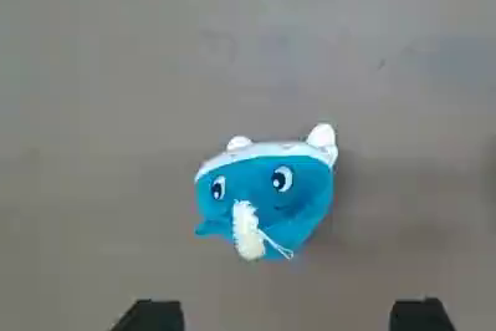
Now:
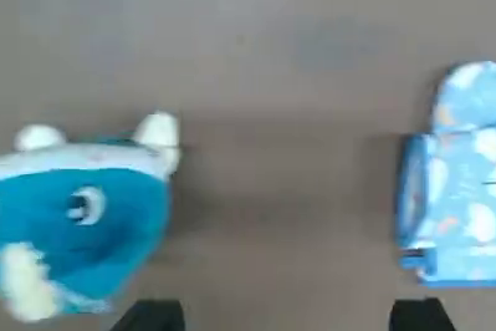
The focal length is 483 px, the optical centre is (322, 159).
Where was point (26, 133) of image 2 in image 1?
[232, 139]
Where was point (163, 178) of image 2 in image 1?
[329, 166]
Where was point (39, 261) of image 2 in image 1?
[253, 214]
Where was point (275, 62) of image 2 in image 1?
[409, 79]
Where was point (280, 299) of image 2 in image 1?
[419, 278]
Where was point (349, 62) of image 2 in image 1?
[472, 75]
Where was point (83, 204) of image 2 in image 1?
[281, 178]
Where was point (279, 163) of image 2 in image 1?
[415, 161]
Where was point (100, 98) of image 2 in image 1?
[278, 115]
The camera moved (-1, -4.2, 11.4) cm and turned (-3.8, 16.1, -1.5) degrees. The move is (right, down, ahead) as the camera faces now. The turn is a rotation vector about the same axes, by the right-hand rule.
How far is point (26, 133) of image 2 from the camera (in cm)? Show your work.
In image 1: (232, 139)
Lens distortion: small
Without the rotation = (232, 139) rotated by (3.8, -16.1, 1.5) degrees = (80, 98)
Shift in x = 80 − 26 = 54 px
Pixels from centre = 80 − 322 = -242 px
Depth = (focal length × move right − pixels from centre × move ahead) / shift = (483 × (-1) − (-242) × 11.4) / 54 = (-483 − (-2758.8)) / 54 = 2275.8 / 54 = 42.1 cm
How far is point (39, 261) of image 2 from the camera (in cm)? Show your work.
In image 1: (253, 214)
Lens distortion: small
Without the rotation = (253, 214) rotated by (3.8, -16.1, 1.5) degrees = (104, 181)
Shift in y = 181 − 261 = -80 px
Pixels from centre = 181 − 159 = 22 px
Depth = (focal length × move down − pixels from centre × move ahead) / shift = (483 × (-4.2) − 22 × 11.4) / (-80) = (-2028.6 − 250.8) / (-80) = -2279.4 / (-80) = 28.5 cm
